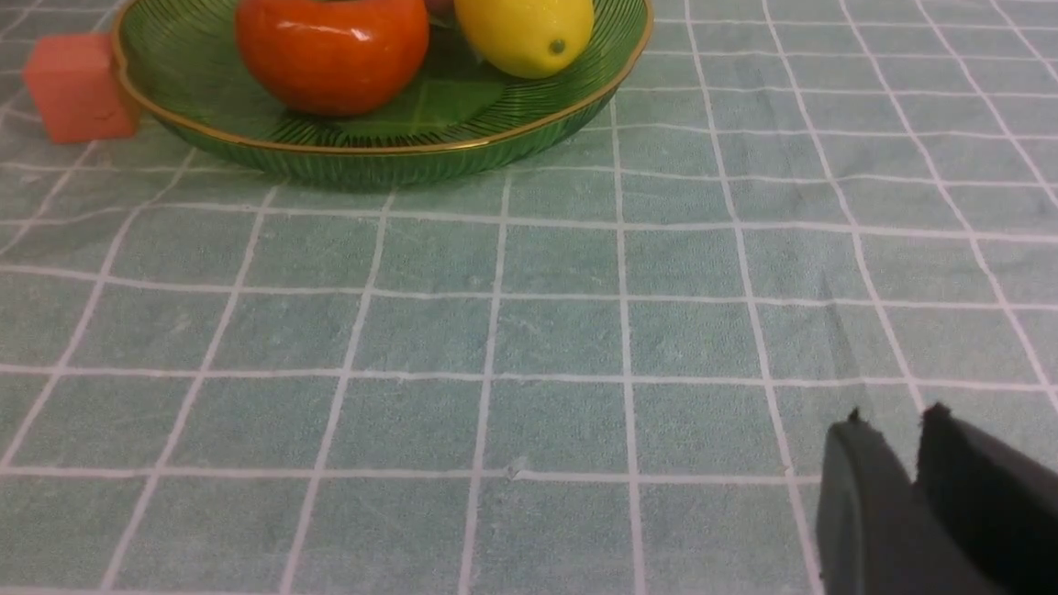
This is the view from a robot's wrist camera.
Input: If the small orange cube at <89, 112> should be pushed away from the persimmon at <329, 16>, do the fingers go on its left or right side in the camera image?
Output: right
Input: If the small orange cube at <89, 112> were pushed to the right in the image, would it end up nearer the photo's centre?
Output: yes
Input: Does a band rising from the image's bottom edge touch the small orange cube at <89, 112> before it touches the persimmon at <329, 16>?
Output: yes
